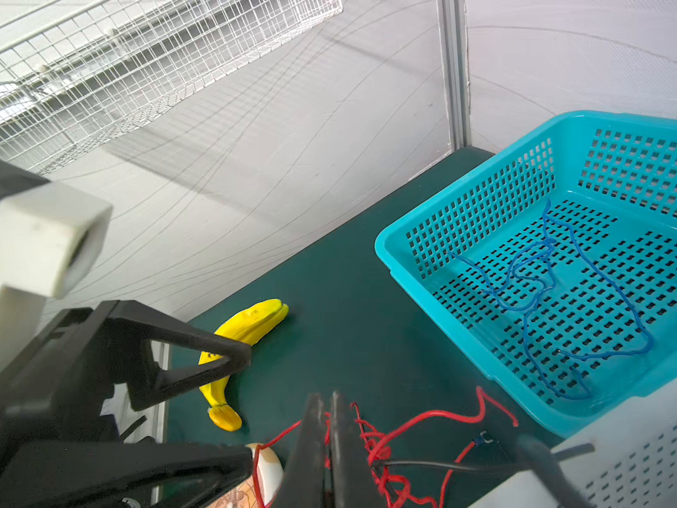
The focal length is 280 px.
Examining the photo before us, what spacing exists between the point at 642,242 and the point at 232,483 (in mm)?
489

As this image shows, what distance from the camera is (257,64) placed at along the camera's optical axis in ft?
1.422

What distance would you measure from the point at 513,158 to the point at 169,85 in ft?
1.621

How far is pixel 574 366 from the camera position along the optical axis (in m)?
0.306

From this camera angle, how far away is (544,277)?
374 mm

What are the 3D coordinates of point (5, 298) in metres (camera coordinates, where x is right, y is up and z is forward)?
(-0.111, -0.014, 0.091)

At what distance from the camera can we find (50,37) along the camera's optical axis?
324 millimetres

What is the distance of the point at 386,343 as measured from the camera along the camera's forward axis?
38.9 cm

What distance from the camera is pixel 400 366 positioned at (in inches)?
14.29

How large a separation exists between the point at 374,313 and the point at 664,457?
0.284 meters

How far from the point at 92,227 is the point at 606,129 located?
21.30 inches

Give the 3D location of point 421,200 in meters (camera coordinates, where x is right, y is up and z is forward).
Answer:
(0.162, 0.098, 0.566)

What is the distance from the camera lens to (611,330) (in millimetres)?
311

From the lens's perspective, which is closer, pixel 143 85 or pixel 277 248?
pixel 143 85

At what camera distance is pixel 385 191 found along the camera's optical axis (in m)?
0.652

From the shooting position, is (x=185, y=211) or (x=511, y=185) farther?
(x=185, y=211)

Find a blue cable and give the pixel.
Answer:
[544,286]

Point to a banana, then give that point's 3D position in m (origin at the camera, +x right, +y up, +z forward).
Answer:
[246, 325], at (-0.137, -0.099, 0.424)

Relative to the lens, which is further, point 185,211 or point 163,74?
point 185,211
